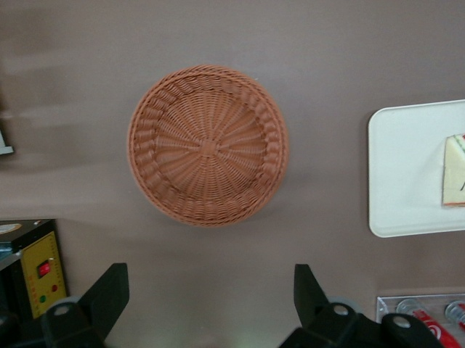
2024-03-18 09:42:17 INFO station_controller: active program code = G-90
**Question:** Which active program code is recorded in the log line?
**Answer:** G-90

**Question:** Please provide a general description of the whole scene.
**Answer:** An empty, round, reddish-brown wicker basket sits on a plain grey surface. A white tray holding a pale, wedge-shaped item is at the right, with red and silver cylindrical items in a clear container below it. A black and yellow device with a red switch is at the lower left, and two dark gripper fingers extend from the bottom edge.

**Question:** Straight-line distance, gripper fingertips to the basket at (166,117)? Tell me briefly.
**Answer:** The basket at (166,117) is 42.9 centimetres away.

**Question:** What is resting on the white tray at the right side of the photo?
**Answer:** A pale, wedge-shaped item resembling a sandwich

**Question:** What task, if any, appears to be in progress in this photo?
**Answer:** Unclear; the gripper is open and holds nothing

